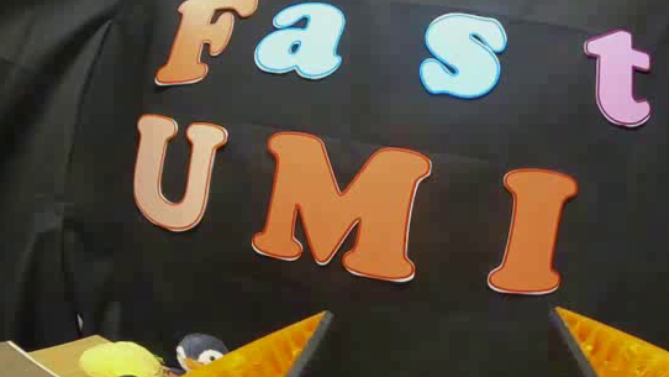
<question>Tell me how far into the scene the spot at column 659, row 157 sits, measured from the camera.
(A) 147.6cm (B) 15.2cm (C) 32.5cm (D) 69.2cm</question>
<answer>(D)</answer>
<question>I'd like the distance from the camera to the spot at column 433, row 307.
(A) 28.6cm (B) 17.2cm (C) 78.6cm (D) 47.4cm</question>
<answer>(C)</answer>
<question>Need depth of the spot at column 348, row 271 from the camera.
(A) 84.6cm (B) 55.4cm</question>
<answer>(A)</answer>
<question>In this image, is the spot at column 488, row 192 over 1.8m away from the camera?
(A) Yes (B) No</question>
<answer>(B)</answer>
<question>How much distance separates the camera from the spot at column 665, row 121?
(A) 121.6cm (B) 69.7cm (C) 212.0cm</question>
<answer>(B)</answer>
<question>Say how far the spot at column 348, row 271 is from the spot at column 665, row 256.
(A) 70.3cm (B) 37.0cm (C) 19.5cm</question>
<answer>(A)</answer>
